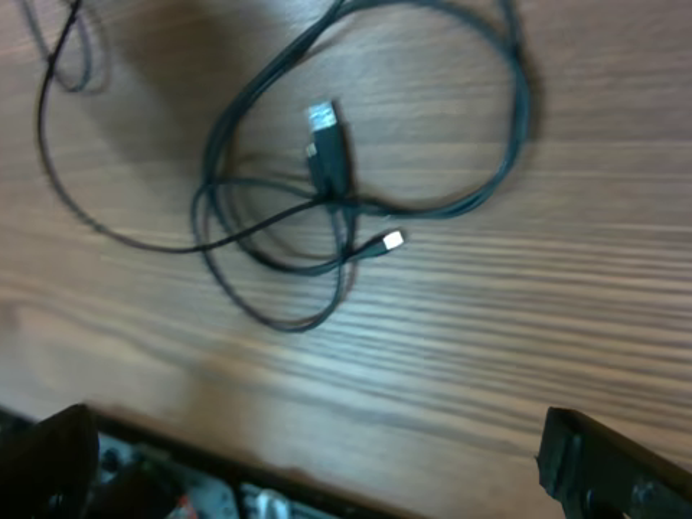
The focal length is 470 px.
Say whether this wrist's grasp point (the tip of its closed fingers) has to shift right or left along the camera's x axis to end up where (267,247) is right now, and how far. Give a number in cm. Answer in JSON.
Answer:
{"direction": "left", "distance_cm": 4.8}

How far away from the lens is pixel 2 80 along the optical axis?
0.366m

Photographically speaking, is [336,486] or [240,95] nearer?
[240,95]

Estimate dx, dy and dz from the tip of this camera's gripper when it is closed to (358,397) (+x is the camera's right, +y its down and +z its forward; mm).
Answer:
(12, 59, 225)

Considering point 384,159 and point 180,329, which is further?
point 180,329

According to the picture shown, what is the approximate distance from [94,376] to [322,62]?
411 millimetres

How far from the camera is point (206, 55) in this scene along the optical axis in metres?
0.272

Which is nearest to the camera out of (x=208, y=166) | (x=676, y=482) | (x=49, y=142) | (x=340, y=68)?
(x=676, y=482)

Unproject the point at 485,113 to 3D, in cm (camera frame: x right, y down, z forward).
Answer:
(6.4, -6.8, 21.8)

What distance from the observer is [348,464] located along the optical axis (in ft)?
1.150

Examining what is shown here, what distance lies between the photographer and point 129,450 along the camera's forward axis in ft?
1.471

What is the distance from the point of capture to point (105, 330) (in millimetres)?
433

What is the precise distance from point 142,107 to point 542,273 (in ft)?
0.887

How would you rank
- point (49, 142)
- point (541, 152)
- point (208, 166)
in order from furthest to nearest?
point (49, 142) → point (208, 166) → point (541, 152)

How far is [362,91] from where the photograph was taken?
239mm

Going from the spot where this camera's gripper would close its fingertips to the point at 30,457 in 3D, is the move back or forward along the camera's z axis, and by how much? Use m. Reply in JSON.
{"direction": "back", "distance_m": 0.024}

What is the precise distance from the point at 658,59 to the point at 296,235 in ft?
0.645

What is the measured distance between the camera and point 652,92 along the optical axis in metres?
0.188

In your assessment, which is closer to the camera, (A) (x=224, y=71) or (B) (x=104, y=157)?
(A) (x=224, y=71)

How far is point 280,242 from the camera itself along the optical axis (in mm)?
299

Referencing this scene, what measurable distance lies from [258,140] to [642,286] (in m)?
0.213

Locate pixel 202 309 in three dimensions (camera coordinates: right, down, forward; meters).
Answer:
(-0.111, 0.039, 0.359)

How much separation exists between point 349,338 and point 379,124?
0.136 meters

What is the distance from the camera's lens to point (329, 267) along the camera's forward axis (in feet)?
0.940

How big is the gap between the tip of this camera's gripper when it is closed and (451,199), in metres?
0.169

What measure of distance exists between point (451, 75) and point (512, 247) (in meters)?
0.088

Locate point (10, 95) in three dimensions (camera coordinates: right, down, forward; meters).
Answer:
(-0.275, -0.134, 0.369)
